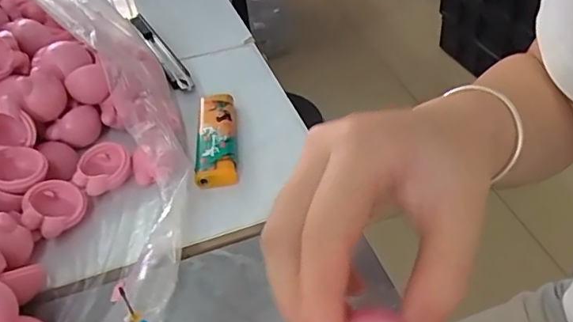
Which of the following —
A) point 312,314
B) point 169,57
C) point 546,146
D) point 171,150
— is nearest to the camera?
point 312,314

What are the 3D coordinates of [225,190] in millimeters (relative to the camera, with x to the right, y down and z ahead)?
(-34, 17, 299)

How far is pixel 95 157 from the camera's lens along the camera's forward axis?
307mm

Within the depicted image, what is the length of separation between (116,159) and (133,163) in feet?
0.040

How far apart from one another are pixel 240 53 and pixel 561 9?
223 mm

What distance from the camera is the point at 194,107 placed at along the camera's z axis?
1.202ft

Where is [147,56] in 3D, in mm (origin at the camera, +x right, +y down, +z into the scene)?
(-94, -70, 364)

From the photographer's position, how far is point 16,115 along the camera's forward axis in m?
0.300

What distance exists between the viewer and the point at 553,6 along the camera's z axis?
338mm

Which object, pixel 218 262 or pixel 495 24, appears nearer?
pixel 218 262

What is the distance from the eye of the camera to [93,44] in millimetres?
321

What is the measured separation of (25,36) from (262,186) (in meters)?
0.187

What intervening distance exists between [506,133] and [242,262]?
15.9 cm

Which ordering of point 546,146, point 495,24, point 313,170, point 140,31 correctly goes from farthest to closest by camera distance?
1. point 495,24
2. point 140,31
3. point 546,146
4. point 313,170

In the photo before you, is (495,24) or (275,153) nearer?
(275,153)

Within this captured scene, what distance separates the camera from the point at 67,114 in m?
0.322

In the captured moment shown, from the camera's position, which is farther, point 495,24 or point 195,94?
point 495,24

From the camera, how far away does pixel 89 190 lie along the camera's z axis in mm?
291

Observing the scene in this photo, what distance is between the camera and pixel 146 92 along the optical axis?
329mm

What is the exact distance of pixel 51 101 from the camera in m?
0.313

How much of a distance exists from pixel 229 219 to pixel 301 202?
9.9 centimetres

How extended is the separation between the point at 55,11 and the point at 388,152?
0.839 ft

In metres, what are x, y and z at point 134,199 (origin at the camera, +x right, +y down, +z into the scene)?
(-0.086, 0.022, 0.302)
